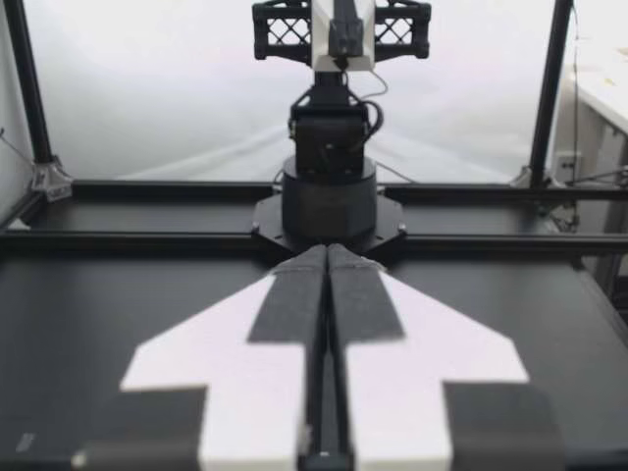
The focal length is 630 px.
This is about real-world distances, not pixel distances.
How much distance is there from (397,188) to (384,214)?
10.6 cm

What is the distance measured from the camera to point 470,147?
0.980m

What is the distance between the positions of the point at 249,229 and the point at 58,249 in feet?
0.762

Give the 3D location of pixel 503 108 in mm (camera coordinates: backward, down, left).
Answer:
(-951, -188, -258)

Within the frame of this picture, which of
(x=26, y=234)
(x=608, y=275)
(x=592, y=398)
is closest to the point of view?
(x=592, y=398)

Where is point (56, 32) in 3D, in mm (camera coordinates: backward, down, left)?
(-884, -283, 392)

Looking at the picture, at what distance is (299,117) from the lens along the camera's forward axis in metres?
0.664

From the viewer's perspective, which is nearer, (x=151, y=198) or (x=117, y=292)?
(x=117, y=292)

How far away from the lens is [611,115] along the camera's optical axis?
4.074 feet

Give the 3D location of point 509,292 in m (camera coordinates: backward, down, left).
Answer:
(-0.677, 0.066, -0.190)

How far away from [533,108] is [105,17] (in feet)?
2.090

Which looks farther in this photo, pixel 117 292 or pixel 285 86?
pixel 285 86

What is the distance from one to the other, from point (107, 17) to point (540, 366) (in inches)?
28.68

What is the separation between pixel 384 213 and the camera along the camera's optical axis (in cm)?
81.0

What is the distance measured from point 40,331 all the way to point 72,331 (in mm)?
31

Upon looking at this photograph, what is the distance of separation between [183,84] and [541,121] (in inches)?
20.49

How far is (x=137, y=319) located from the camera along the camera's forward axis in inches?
24.80

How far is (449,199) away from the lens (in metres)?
0.897

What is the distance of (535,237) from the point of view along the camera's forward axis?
763 mm

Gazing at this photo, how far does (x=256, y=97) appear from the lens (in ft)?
3.066

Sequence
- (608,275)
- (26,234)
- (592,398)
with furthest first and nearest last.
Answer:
(608,275) > (26,234) > (592,398)

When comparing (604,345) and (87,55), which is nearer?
(604,345)

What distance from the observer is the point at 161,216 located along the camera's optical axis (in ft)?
2.757
